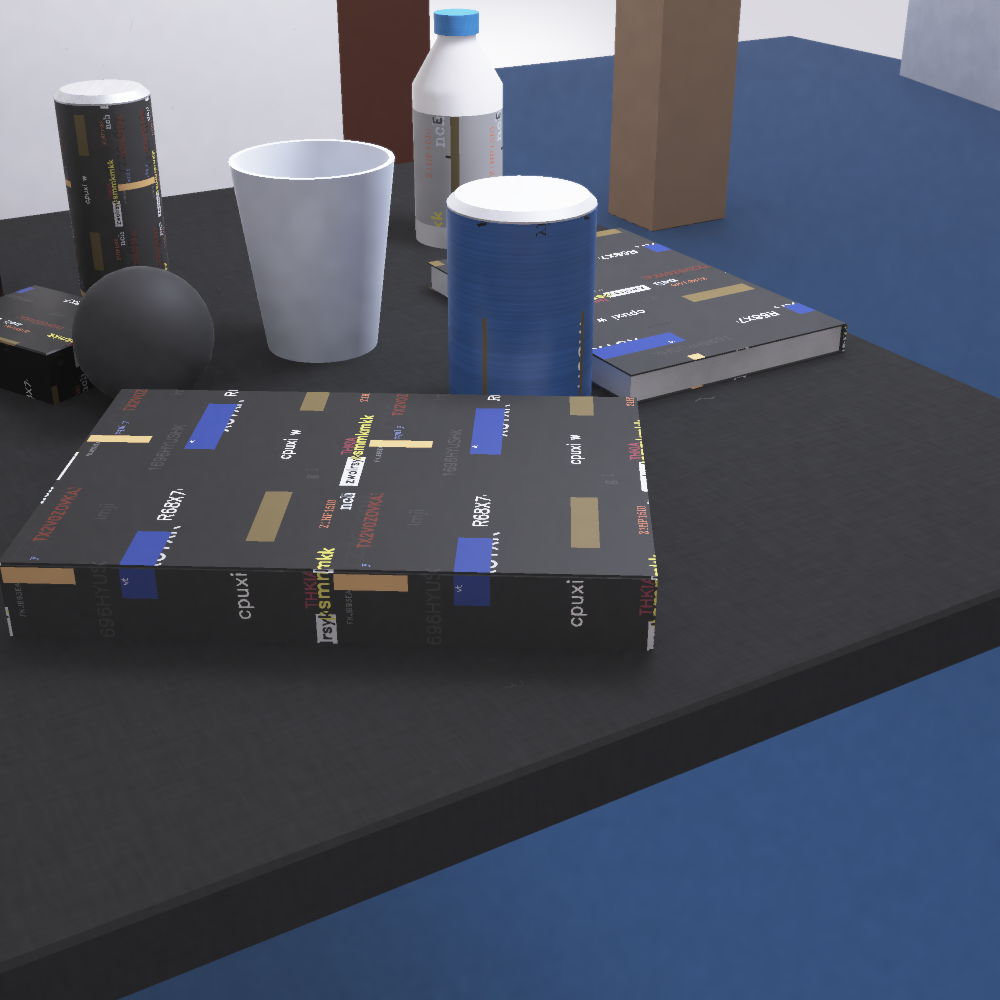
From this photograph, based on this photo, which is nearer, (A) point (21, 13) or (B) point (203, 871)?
(B) point (203, 871)

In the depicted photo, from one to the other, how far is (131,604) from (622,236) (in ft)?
1.689

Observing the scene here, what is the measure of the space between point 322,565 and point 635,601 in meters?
0.116

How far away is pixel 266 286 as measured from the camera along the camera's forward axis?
77.4 cm

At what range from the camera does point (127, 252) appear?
0.820 meters

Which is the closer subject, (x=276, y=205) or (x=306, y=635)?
(x=306, y=635)

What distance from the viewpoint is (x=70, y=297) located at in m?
0.800

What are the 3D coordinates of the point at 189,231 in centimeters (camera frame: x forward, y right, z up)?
(101.4, -22.2, 19.2)

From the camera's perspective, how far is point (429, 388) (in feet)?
2.482

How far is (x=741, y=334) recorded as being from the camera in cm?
78.0

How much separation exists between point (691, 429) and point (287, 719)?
298 mm

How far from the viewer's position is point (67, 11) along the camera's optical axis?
48.27 inches

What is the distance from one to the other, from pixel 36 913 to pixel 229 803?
2.68 inches

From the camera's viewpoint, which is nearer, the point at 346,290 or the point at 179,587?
the point at 179,587

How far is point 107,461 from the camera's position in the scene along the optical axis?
1.978ft

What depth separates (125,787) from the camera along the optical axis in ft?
1.507

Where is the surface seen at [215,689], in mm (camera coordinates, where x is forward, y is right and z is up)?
(508, -102, -68)
